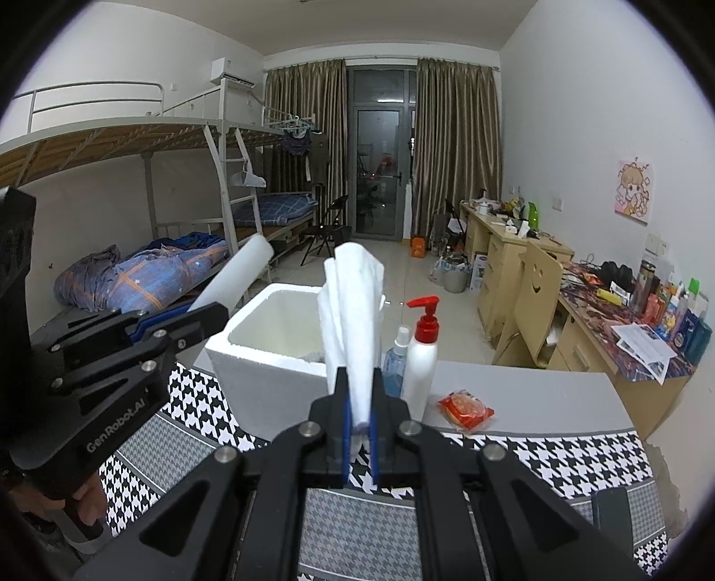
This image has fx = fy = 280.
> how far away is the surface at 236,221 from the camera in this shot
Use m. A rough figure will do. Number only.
2.9
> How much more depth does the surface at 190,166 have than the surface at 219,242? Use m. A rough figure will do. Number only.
0.5
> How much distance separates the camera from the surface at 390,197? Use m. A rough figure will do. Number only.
3.7
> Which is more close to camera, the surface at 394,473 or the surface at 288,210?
surface at 394,473
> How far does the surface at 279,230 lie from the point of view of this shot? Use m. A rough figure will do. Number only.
2.7
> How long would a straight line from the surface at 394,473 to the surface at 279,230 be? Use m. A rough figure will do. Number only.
2.9
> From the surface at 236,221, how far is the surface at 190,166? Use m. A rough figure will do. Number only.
0.9
